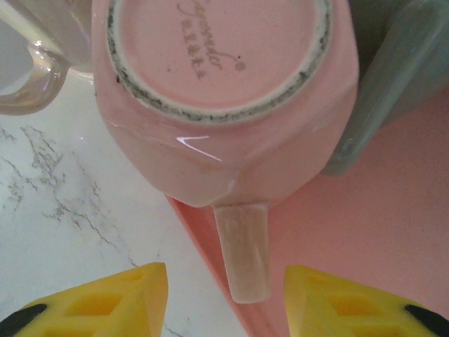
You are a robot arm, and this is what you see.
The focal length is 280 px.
(1) Could you check whether the pink tray seen at <370, 226> is right or left of the gripper in this image?
Solution: Right
(2) The pink tray seen at <370, 226>: which way does the mug seen at <226, 97> have to move to get there, right or left?
Solution: Right
(3) Looking at the mug seen at <226, 97>, would the pink tray seen at <370, 226> have to come closer to the camera or go farther from it to end up there?
Solution: Closer
(4) Hey, in this wrist-cam shot, is the mug seen at <226, 97> down or up from the pink tray seen at <370, 226>?
Solution: Up
